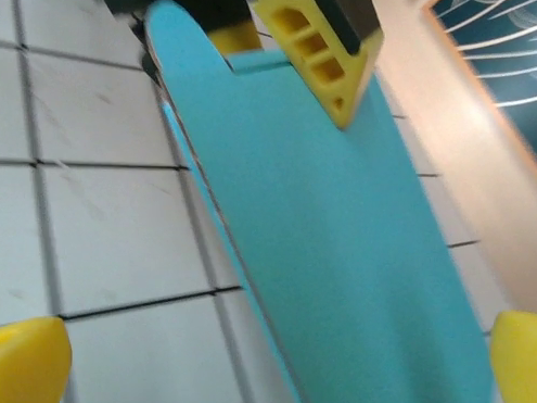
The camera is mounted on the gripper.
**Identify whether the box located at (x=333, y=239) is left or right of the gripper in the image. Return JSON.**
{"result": "right"}

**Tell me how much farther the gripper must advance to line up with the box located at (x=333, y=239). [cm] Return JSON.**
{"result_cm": 5}

